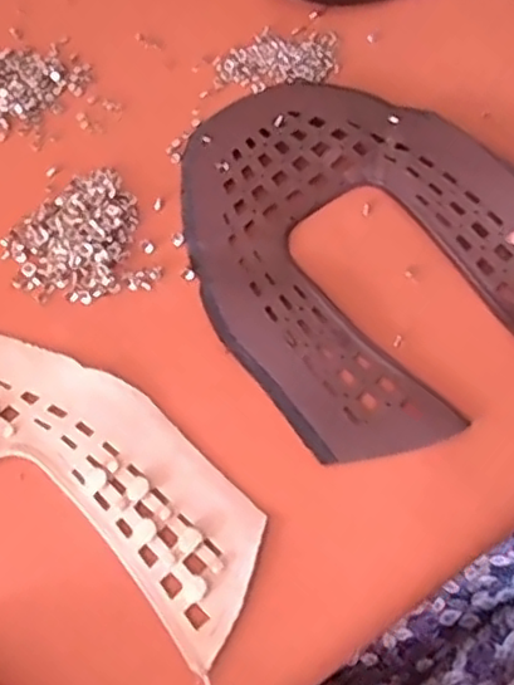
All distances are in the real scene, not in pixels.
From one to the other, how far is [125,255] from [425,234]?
17.4 cm

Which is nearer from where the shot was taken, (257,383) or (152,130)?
(257,383)

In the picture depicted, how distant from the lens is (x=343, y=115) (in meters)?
0.462

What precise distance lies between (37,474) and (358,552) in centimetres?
16.7

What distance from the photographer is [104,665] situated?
35.6 centimetres

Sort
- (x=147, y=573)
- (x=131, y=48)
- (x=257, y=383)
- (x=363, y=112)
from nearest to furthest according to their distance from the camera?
1. (x=147, y=573)
2. (x=257, y=383)
3. (x=363, y=112)
4. (x=131, y=48)

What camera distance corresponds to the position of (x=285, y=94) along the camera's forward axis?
0.479 metres

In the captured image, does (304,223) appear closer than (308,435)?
No

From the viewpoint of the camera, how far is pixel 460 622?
22.25 inches

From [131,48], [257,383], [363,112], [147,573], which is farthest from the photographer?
[131,48]

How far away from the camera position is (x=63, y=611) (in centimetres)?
36.8

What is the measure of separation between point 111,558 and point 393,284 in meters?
0.207

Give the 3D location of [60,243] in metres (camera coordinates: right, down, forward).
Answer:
(-0.115, -0.058, 0.448)

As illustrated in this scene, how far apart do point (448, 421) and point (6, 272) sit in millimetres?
264

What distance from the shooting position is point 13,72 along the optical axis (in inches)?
20.03

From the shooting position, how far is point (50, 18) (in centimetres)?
53.0

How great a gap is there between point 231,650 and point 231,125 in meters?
0.303

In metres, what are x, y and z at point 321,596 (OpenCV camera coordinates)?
(0.030, 0.120, 0.364)

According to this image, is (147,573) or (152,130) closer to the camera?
(147,573)

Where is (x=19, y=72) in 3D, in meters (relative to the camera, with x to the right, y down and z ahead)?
(-0.159, -0.181, 0.507)

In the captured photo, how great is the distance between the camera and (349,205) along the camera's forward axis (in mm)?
447

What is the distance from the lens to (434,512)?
1.218 ft

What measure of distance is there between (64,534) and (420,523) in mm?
175
